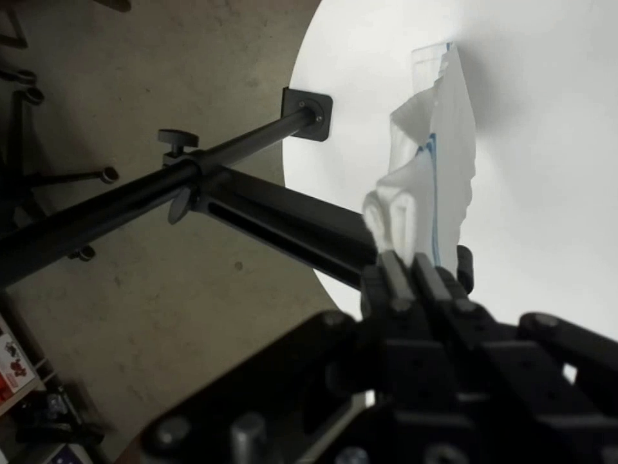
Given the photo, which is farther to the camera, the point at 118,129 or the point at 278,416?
the point at 118,129

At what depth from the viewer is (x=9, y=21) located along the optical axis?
1802mm

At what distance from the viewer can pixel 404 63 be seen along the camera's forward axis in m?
0.718

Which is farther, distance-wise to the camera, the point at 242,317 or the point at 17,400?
the point at 17,400

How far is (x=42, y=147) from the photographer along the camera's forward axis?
1.984 meters

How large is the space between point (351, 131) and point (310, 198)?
400 mm

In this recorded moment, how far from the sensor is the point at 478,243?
0.782m

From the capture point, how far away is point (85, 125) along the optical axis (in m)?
1.873

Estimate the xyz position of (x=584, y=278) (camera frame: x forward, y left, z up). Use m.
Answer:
(0.748, -0.440, -0.073)

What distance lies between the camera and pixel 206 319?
2003mm

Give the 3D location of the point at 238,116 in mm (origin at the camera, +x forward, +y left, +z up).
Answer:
(1650, 245, 401)

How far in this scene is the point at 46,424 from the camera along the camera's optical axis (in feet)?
7.718

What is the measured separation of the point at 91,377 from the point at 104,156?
3.883 ft

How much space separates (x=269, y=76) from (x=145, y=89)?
1.620 feet

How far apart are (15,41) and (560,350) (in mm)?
2160

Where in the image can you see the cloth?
(449,122)

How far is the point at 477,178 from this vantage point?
2.439 ft

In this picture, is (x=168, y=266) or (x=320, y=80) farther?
(x=168, y=266)

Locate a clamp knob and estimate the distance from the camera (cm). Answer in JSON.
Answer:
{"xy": [177, 139], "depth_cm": 44.3}
